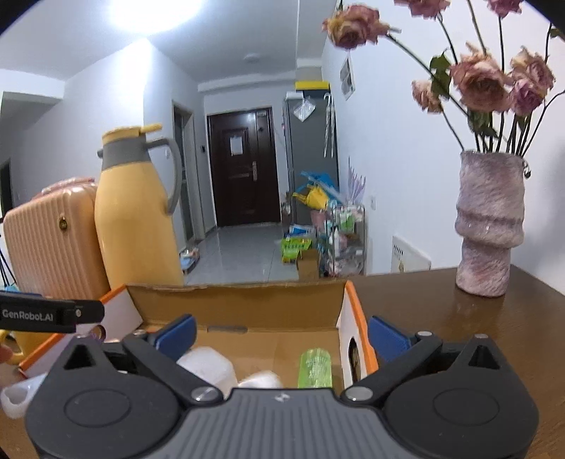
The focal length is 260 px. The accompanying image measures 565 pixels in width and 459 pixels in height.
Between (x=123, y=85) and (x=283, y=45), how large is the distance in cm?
206.7

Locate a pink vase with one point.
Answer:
[489, 226]

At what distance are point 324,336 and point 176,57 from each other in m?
3.85

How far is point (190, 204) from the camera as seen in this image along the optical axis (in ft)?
12.70

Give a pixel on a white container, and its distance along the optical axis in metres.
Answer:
(208, 364), 0.166 metres

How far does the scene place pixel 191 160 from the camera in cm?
374.7

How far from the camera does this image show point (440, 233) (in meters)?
0.88

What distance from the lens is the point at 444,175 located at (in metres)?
0.80

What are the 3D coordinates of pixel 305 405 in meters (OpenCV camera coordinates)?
(0.005, 0.034, 0.052)

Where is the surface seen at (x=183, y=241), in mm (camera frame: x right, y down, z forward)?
(-1450, -198, 3627)

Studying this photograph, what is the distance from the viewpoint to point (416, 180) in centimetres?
103.1

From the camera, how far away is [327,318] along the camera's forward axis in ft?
1.08

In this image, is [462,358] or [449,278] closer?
[462,358]

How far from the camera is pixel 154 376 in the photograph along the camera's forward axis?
6.2cm

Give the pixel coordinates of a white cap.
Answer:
(261,381)

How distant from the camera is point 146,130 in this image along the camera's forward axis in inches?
13.53

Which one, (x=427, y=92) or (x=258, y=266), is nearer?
(x=427, y=92)

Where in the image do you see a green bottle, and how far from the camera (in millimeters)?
[315, 367], 225 millimeters

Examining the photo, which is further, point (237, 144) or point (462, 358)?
point (237, 144)

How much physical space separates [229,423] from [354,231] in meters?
1.94

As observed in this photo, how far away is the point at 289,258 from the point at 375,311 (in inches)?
91.06
